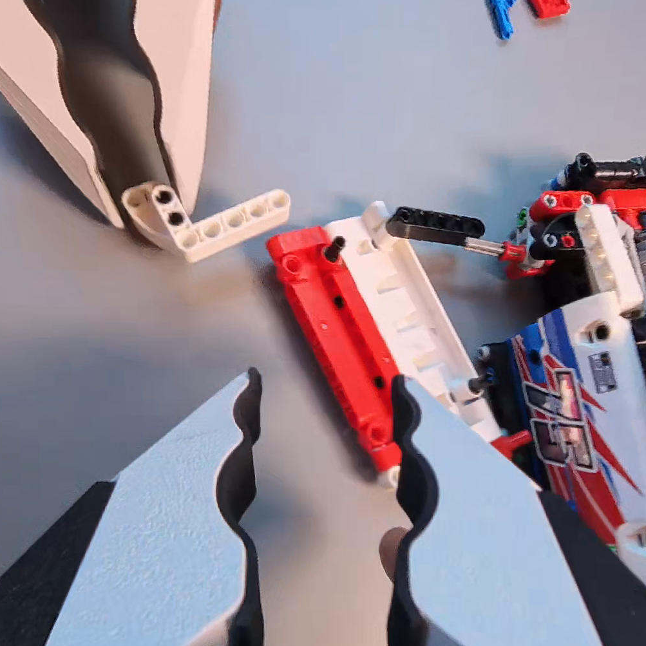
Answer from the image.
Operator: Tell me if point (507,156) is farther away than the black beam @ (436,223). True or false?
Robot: true
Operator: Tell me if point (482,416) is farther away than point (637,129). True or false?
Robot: false
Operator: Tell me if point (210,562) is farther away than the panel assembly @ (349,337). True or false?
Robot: false
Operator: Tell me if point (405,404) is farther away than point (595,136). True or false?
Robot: false
